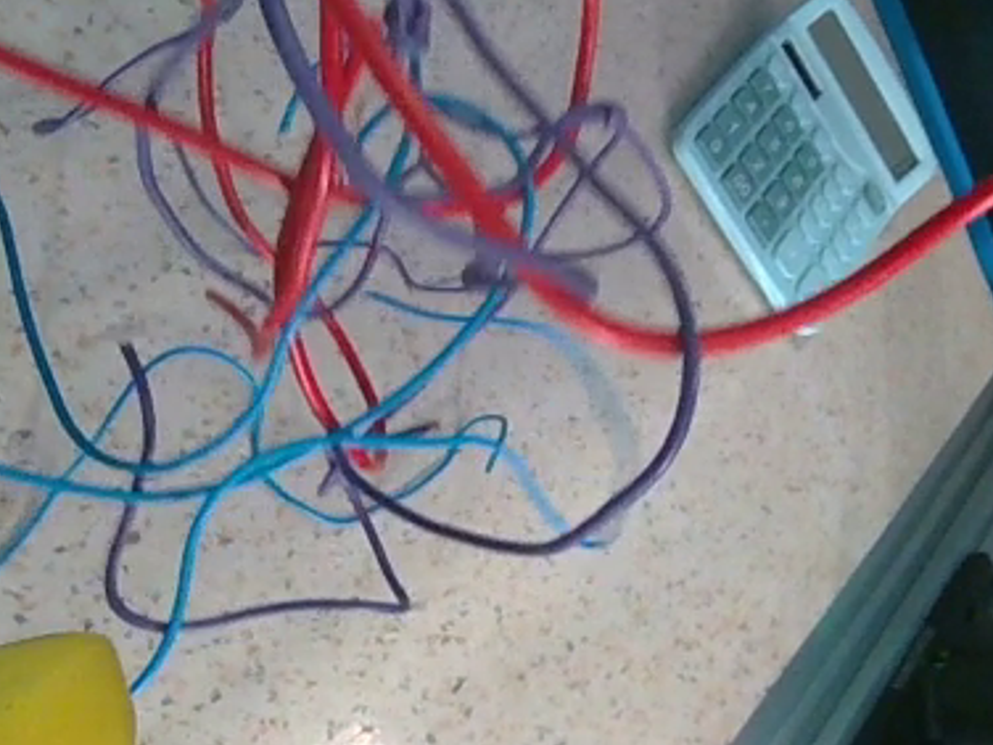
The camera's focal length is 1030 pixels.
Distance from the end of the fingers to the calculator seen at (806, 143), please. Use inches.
That's about 17 in.
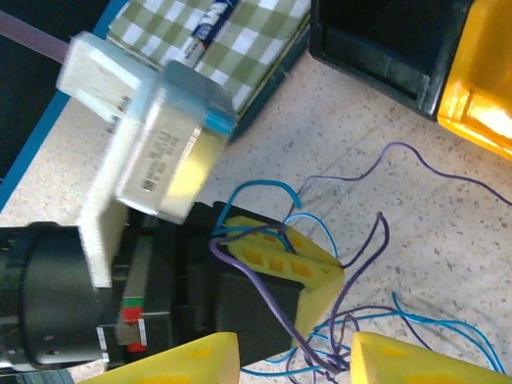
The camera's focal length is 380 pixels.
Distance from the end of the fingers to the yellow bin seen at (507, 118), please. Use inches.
That's about 7 in.
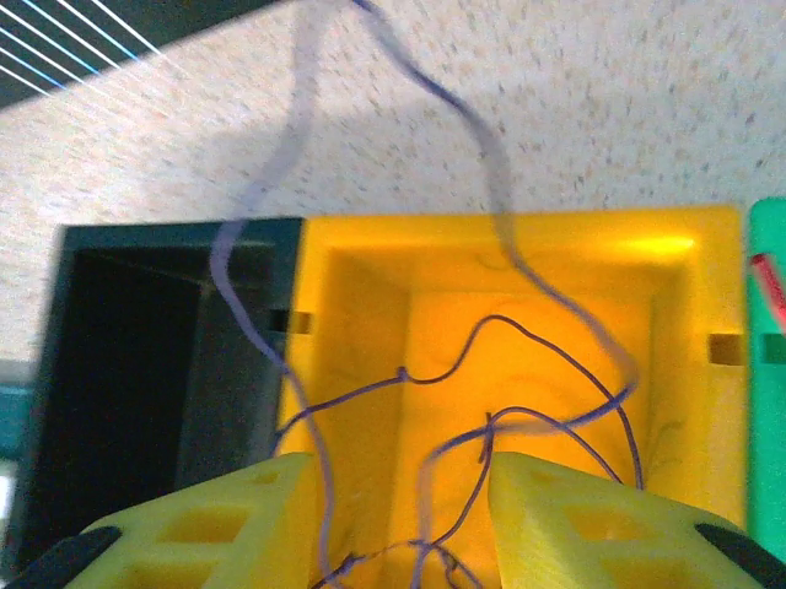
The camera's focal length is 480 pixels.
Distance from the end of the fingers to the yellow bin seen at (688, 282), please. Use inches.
That's about 3 in.
